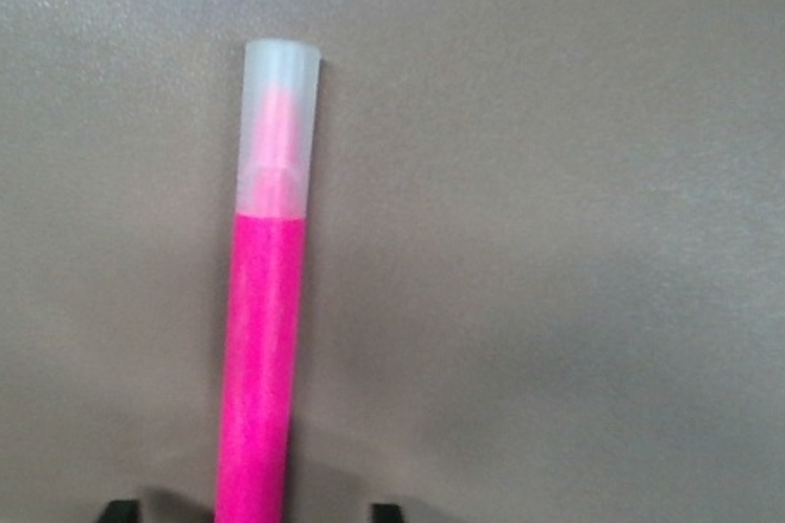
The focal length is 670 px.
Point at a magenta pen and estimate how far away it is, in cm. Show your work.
Location: (282, 68)
Edge pixels: (226, 330), (295, 335)
Size in pixels = sqrt((295 - 226)^2 + (335 - 330)^2) = 69 px
True size: about 1.5 cm
Depth = focal length * true size / size in pixels = 670 * 1.5 / 69 = 14.6 cm
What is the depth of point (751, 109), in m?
0.14
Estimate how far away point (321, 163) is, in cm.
14.6
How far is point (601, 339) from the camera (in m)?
0.15
